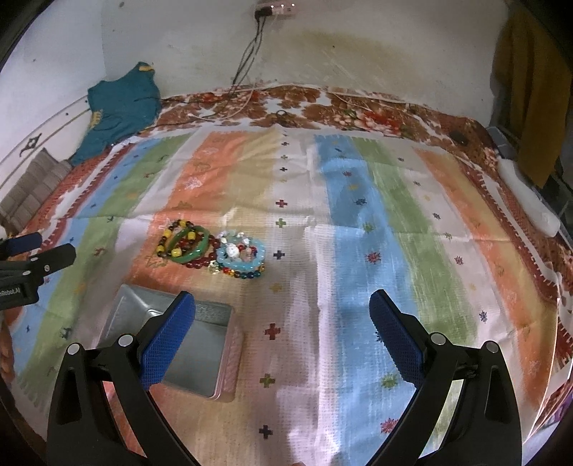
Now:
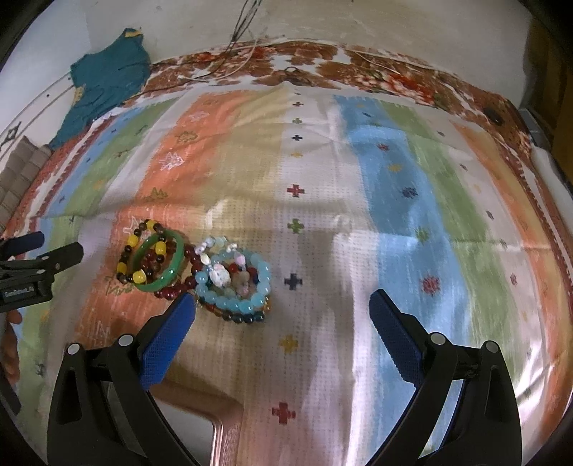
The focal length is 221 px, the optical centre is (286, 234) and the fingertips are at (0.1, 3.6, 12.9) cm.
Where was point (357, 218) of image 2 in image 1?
[320, 218]
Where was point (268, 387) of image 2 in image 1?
[262, 314]
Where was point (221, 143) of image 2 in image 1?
[229, 172]
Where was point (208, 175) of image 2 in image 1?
[222, 194]
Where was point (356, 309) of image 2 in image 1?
[319, 270]
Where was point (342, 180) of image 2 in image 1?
[313, 196]
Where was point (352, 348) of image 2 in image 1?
[316, 291]
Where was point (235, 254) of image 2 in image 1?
[242, 238]
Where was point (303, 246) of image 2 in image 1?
[285, 235]
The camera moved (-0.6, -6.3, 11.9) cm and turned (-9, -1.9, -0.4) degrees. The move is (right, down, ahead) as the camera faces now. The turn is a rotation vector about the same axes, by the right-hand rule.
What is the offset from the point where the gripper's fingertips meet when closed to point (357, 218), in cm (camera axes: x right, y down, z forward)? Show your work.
In image 1: (320, 218)
Lens distortion: small
Corrected for the turn = (320, 218) rotated by (9, 1.9, 0.4) degrees = (329, 182)
Shift in y = 182 - 218 = -36 px
Pixels from centre = 182 - 234 = -52 px
Depth = (focal length × move down - pixels from centre × move ahead) / shift = (221 × (-6.3) - (-52) × 11.9) / (-36) = (-1392.3 - (-618.8)) / (-36) = -773.5 / (-36) = 21.5 cm
Right of the camera ≈ 7.2 cm
Down from the camera ≈ -1.5 cm
Offset = (right, down, depth) - fingertips = (7.2, -1.5, 21.5) - (0.1, 3.6, 12.9) = (7.1, -5.1, 8.6) cm
Would closing now pinch that exact spot? no
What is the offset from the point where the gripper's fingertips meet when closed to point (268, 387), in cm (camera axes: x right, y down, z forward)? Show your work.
In image 1: (262, 314)
Lens distortion: too large to triangulate
Estimated depth ≈ 14.1 cm
Right of the camera ≈ -1.4 cm
Down from the camera ≈ 11.9 cm
Offset = (right, down, depth) - fingertips = (-1.4, 11.9, 14.1) - (0.1, 3.6, 12.9) = (-1.5, 8.3, 1.2) cm
Would closing now pinch that exact spot? no
